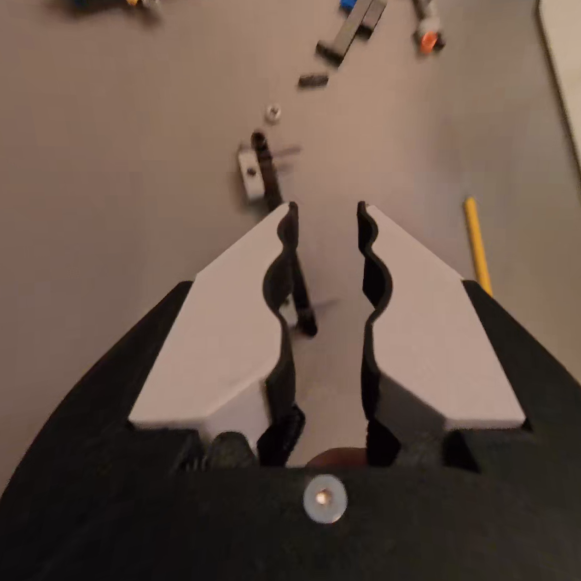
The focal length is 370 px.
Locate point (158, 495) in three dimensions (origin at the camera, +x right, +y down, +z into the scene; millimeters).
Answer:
(-17, 26, 56)

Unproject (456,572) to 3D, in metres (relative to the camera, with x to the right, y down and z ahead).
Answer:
(0.020, 0.032, 0.046)

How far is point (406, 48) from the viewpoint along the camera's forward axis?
0.641ft

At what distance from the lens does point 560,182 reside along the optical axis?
0.660 ft

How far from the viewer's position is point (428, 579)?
0.151 feet

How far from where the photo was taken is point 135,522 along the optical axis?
5.4 cm

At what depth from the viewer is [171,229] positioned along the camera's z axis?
0.631 ft

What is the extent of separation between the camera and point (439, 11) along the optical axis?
0.196 meters

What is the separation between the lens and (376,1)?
0.614 feet

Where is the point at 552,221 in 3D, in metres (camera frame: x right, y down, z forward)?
(0.157, -0.042, 0.201)

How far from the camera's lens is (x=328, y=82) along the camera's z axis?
19.4 cm

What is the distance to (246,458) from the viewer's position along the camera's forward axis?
0.062 m

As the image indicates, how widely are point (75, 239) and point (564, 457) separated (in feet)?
0.669

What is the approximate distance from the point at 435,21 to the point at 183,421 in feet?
0.773
